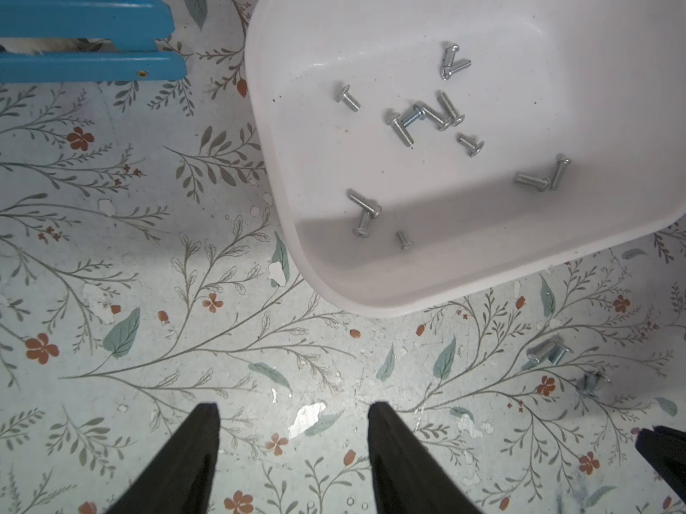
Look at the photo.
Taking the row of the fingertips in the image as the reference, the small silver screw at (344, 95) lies above it.
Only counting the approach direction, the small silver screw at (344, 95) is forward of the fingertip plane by 15.6 cm.
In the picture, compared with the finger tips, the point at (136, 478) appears lower.
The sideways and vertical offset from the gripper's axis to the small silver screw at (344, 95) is 3.0 cm right and 9.1 cm up.
